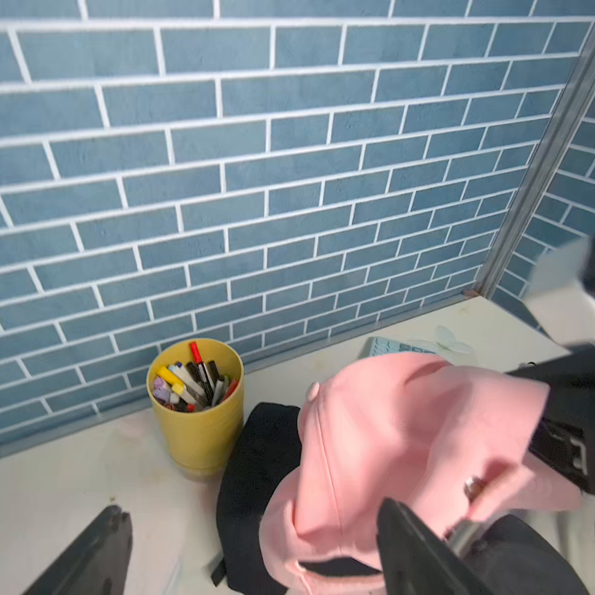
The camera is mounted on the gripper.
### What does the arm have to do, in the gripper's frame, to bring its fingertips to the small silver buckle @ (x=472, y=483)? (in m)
0.101 meters right, 0.044 meters down, 0.042 meters forward

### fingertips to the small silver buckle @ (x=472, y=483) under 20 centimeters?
yes

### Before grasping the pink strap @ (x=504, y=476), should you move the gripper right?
yes

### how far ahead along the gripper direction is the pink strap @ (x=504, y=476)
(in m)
0.043 meters

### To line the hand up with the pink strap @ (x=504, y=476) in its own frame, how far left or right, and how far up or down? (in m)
0.115 meters right, 0.040 meters down

